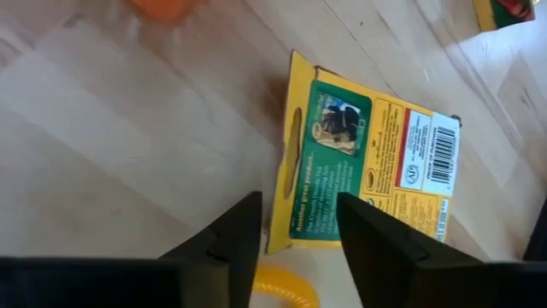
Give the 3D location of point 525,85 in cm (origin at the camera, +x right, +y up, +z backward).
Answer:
(18.6, 5.3, -20.5)

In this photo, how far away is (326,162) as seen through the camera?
113 millimetres

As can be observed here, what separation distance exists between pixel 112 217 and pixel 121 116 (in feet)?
0.109

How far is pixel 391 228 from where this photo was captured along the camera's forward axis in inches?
2.88

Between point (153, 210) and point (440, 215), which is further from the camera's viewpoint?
point (440, 215)

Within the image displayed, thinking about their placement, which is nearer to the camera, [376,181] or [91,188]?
[91,188]

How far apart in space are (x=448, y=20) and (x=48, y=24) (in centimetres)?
19.3

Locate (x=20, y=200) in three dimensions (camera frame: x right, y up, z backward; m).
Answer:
(-0.074, -0.013, -0.080)

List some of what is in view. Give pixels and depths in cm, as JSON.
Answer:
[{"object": "flat yellow box", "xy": [367, 162], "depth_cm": 12.4}]

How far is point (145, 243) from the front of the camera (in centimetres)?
9.6

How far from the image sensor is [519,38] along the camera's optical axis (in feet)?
0.652

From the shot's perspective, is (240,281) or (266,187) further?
(266,187)

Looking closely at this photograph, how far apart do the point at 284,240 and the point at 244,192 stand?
0.080 feet

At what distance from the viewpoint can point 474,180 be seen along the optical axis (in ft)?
0.595

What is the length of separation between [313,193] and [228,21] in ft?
0.242

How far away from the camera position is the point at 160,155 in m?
0.097

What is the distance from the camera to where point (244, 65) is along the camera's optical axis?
109mm

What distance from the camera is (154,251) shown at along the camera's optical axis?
97 mm
